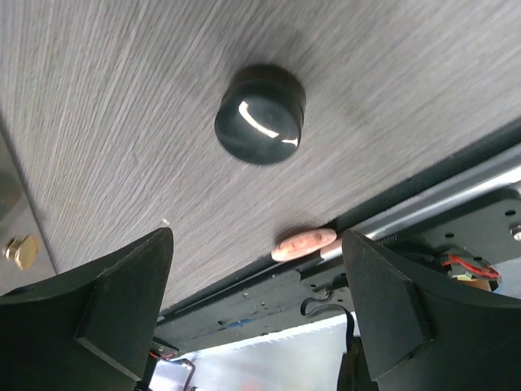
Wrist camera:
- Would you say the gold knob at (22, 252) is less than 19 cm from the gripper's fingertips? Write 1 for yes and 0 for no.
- 0
